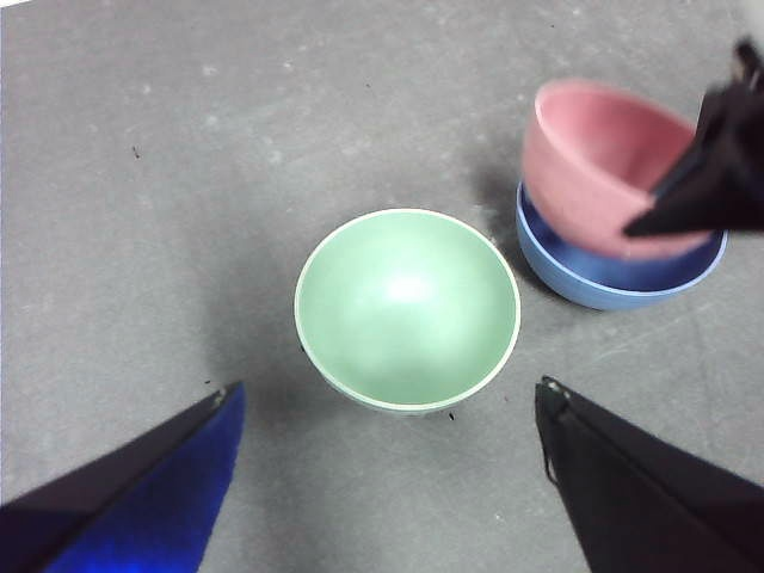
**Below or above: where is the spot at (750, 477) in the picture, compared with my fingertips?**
Below.

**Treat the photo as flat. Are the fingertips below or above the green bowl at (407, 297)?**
Below.

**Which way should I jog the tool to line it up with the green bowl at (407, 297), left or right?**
Right.

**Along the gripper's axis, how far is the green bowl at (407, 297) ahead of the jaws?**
11.3 inches.

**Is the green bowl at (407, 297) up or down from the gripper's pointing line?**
Down.

